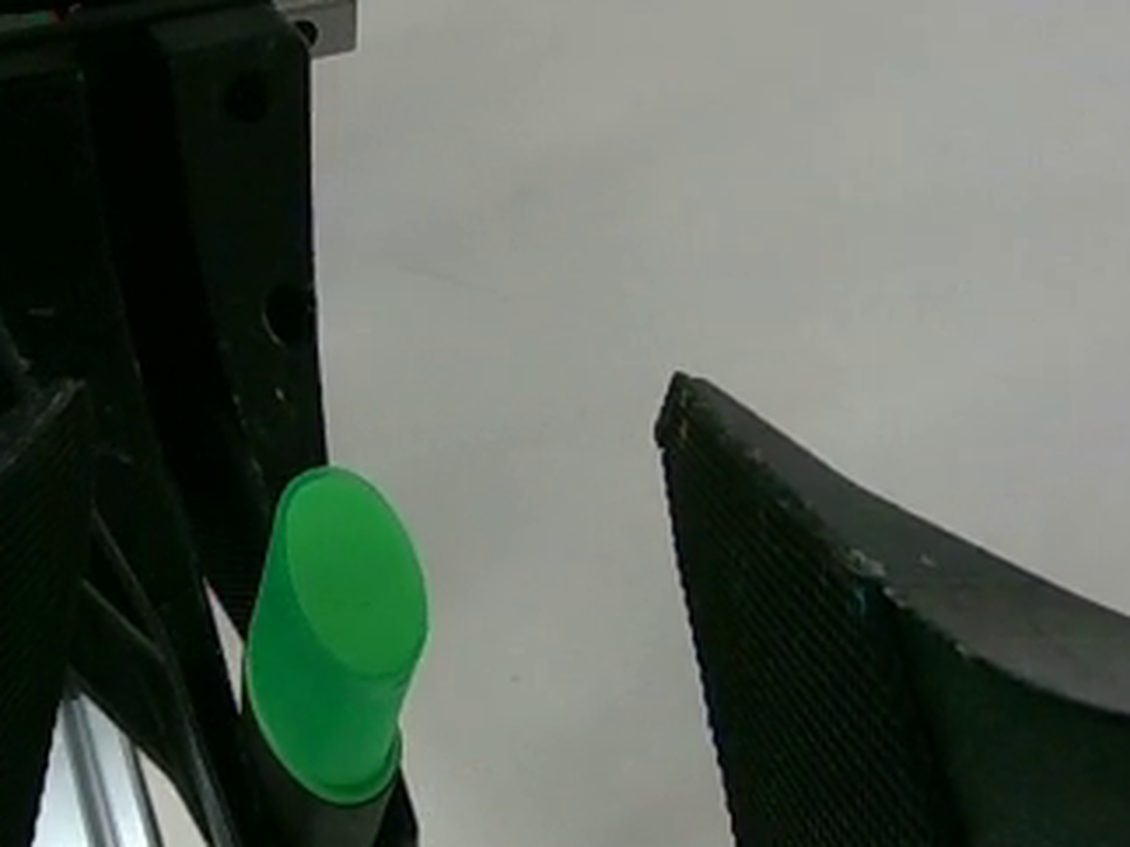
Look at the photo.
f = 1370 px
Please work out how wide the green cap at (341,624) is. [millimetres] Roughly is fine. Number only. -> 19
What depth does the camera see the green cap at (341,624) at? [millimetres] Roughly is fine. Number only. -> 147
